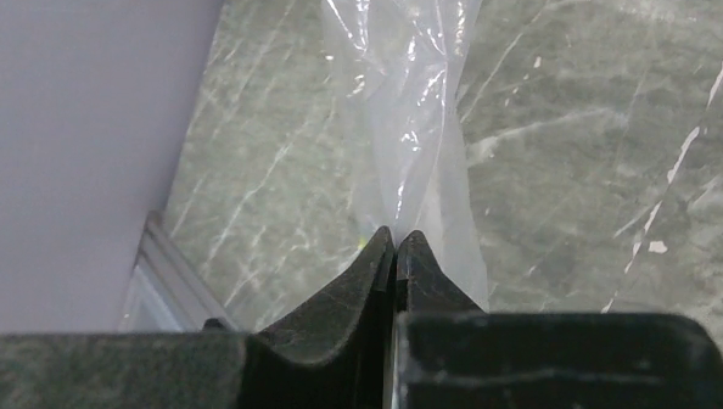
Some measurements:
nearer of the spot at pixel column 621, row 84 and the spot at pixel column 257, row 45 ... the spot at pixel column 621, row 84
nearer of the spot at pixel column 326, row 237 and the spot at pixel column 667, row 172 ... the spot at pixel column 667, row 172
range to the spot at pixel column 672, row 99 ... 252 millimeters
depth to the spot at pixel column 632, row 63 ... 268 millimeters
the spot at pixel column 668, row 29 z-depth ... 254 millimeters
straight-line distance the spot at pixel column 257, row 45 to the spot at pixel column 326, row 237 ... 220 millimeters
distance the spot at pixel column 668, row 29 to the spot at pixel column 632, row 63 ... 24 millimeters
